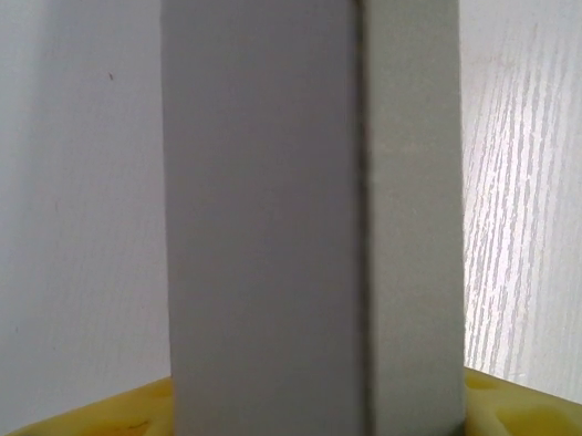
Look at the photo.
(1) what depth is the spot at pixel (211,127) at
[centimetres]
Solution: I'd estimate 6.4 cm.
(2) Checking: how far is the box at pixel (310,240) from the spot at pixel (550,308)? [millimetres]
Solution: Just about 153 mm.
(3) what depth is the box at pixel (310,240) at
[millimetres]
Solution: The depth is 58 mm.
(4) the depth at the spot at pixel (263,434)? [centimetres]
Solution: Roughly 6.0 cm.
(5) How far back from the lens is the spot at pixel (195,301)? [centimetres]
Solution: It's about 6.5 cm away.
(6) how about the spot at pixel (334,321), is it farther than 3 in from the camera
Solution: Nope.
